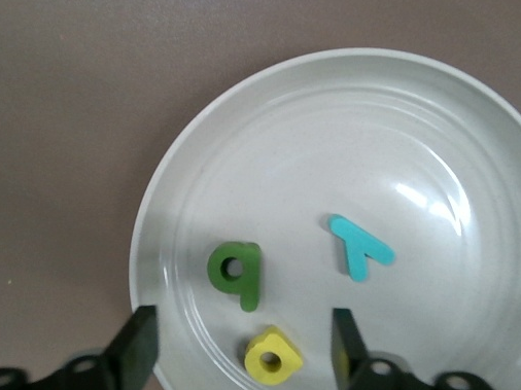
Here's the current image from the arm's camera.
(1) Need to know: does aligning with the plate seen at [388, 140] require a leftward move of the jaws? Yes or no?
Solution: No.
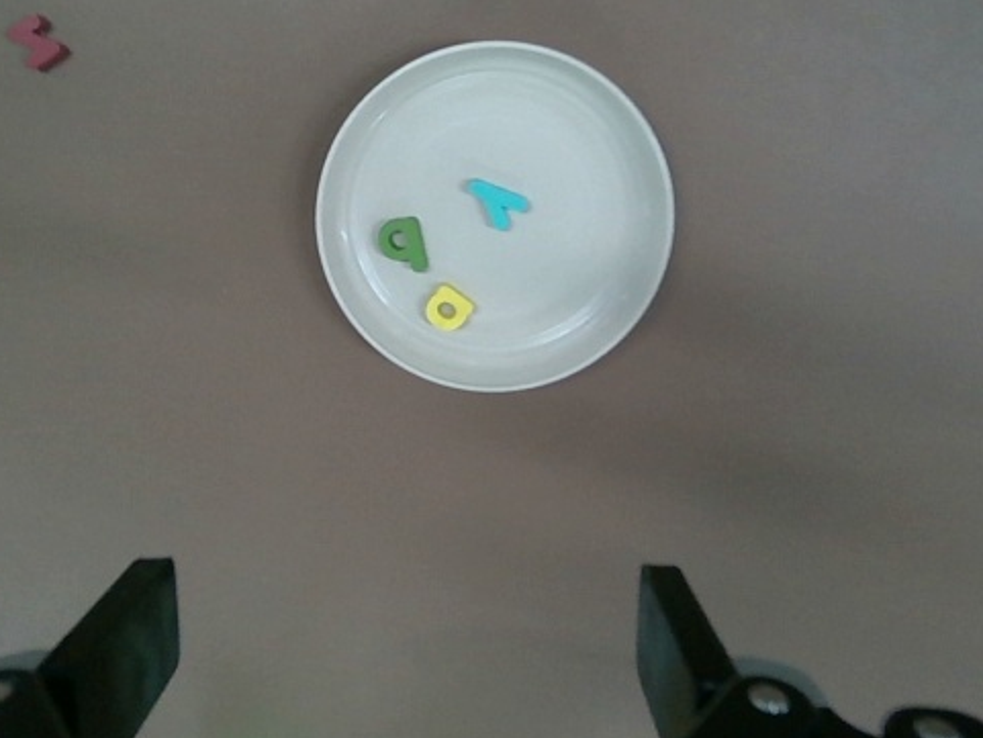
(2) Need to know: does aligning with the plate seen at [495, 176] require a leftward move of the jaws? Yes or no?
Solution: No.
